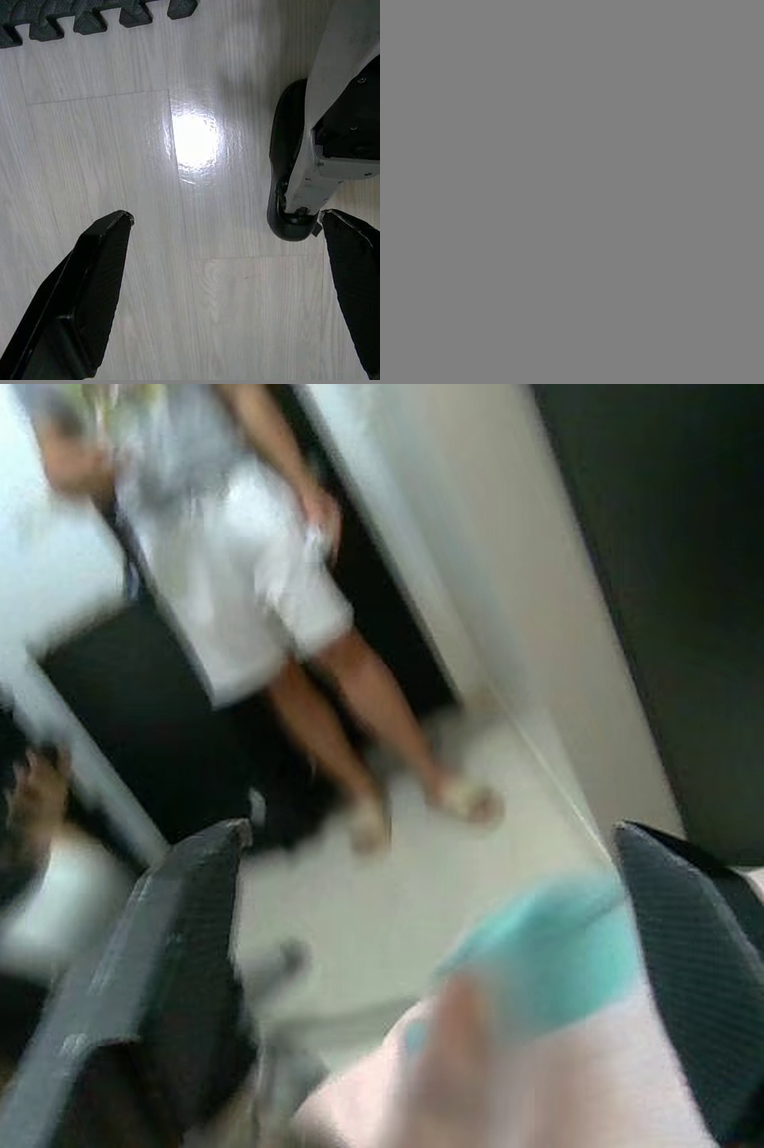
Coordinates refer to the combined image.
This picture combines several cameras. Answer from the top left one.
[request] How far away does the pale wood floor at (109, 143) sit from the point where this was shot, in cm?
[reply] around 49.5 cm
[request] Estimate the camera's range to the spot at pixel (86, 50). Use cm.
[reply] around 45.0 cm
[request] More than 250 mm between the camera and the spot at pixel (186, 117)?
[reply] yes
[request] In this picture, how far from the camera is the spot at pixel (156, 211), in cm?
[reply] around 52.2 cm
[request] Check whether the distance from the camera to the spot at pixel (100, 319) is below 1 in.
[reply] no
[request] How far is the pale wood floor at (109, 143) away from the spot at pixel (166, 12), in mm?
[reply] around 198 mm
